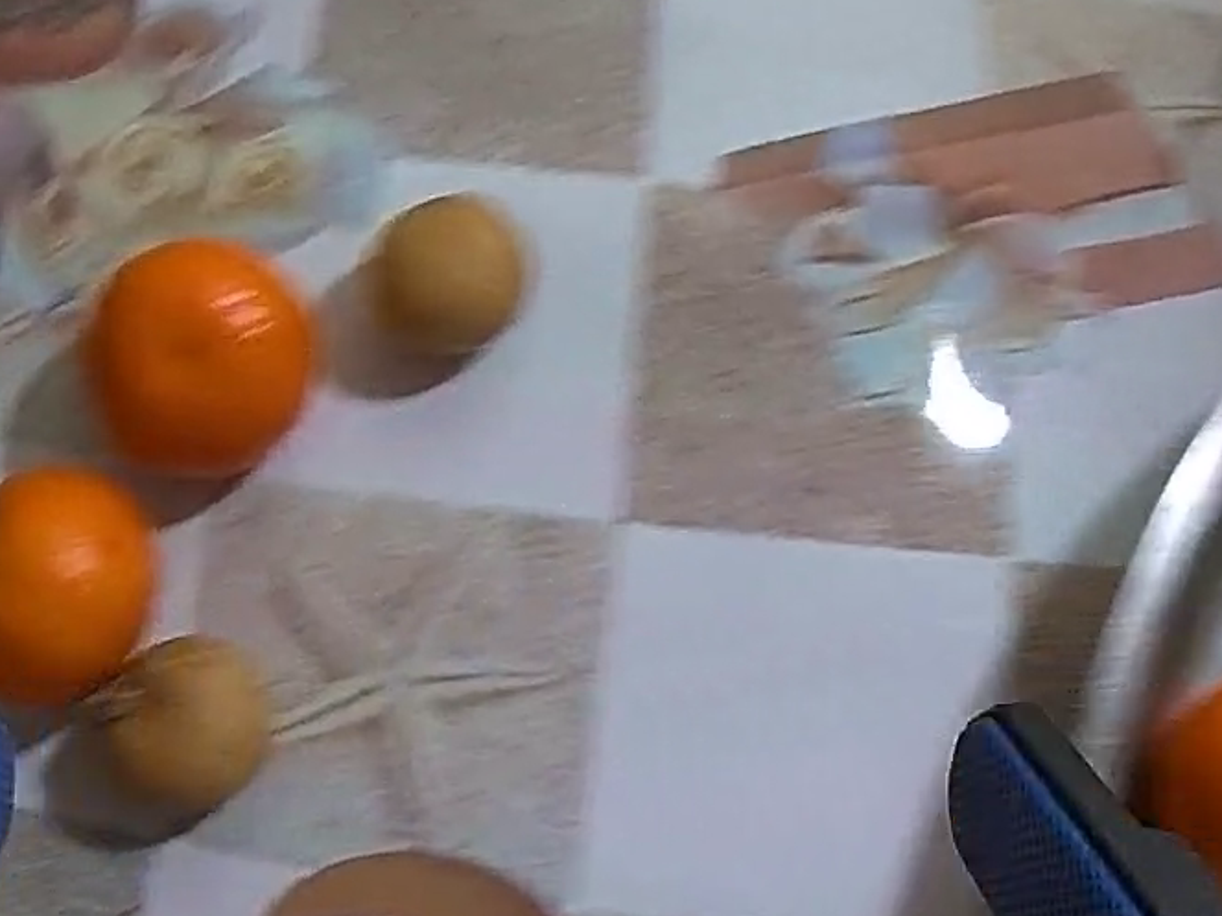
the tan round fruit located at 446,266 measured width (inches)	1
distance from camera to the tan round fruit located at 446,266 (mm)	171
